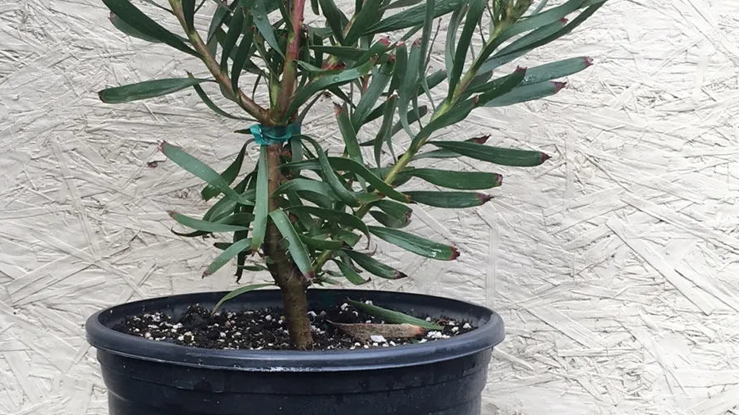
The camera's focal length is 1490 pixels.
1. Between the pot rim and the spot at (x=670, y=252), which is nearer the lens?
(1) the pot rim
(2) the spot at (x=670, y=252)
1
2. How far back from the lens is the spot at (x=736, y=274)?
(1) 0.94 m
(2) 1.33 m
2
3. Please identify which of the spot at (x=207, y=146) and the teal plastic plant tie at pixel (x=274, y=134) is nearest the camera.
(1) the spot at (x=207, y=146)
(2) the teal plastic plant tie at pixel (x=274, y=134)
2
4. Which one's further back, the spot at (x=37, y=204) or the main trunk?
(1) the spot at (x=37, y=204)
(2) the main trunk
1
5. Using depth, how far is the main trunk at pixel (x=285, y=266) from the pot rim at pixel (x=298, y=359)?
(1) 0.10 m
(2) 0.02 m
(3) 0.06 m
(4) 0.03 m
1
